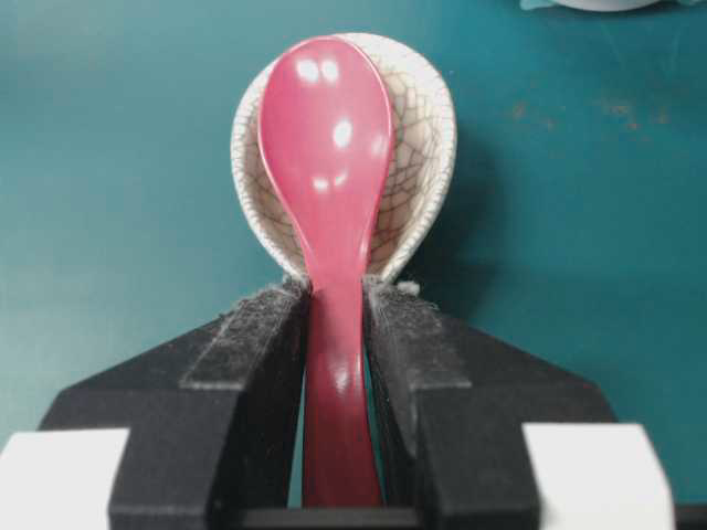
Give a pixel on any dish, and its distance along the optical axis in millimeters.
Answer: (425, 133), 200 mm
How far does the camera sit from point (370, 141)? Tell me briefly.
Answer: About 186 mm from the camera.
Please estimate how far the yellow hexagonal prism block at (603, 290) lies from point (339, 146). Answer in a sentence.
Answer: I can't see the yellow hexagonal prism block here.
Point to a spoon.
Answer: (329, 145)
